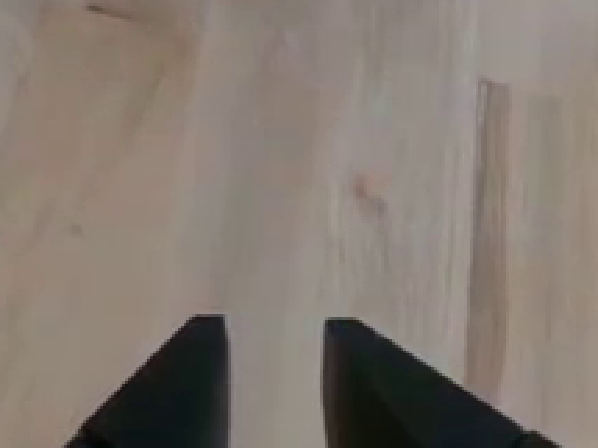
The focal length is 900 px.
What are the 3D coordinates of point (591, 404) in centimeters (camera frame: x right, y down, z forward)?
(8.1, 5.1, 26.2)

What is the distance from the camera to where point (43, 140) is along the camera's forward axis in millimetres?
230

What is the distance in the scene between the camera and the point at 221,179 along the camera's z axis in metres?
0.244

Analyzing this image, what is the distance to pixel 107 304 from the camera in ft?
0.732

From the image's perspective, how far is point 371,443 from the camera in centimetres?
8.9

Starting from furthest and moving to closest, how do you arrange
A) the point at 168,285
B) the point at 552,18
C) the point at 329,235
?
the point at 552,18
the point at 329,235
the point at 168,285

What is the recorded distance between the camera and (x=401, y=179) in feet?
0.867

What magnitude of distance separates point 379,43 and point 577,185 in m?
0.074

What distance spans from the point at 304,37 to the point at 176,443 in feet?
0.688

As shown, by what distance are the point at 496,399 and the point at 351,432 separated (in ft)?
0.544

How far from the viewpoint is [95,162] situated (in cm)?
23.3

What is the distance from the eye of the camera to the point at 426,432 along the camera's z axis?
7.8 centimetres

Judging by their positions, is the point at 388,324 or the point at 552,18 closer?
the point at 388,324

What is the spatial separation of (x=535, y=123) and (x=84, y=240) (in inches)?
5.70

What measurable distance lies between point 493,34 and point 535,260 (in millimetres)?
74

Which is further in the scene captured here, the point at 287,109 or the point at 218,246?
the point at 287,109

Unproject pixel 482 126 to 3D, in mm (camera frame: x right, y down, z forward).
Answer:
(55, -29, 280)

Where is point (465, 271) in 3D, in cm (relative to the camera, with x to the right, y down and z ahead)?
(4.6, 1.3, 26.2)

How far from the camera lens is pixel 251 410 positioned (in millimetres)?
228

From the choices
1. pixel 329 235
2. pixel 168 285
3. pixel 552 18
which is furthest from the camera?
pixel 552 18

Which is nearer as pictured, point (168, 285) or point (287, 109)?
point (168, 285)

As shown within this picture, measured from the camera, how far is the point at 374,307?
0.815 feet

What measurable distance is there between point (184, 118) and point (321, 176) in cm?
4.1
